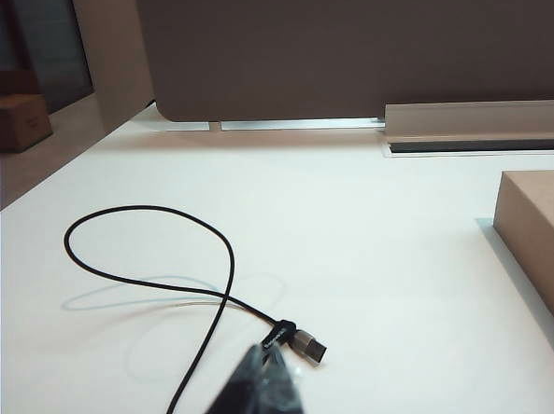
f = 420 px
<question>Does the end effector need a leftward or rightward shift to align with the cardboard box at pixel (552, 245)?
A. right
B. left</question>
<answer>A</answer>
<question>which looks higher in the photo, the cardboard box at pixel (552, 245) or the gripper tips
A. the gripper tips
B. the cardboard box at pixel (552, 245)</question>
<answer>B</answer>
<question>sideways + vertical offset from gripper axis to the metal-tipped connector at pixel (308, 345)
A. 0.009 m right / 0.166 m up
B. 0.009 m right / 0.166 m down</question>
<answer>B</answer>
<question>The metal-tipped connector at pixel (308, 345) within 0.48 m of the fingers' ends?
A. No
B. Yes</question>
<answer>B</answer>
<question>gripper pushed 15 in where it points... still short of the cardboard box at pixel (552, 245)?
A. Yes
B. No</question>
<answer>B</answer>
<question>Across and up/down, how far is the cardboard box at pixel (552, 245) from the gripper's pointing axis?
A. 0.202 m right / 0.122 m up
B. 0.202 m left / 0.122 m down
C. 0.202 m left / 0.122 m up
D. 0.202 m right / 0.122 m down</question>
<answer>D</answer>
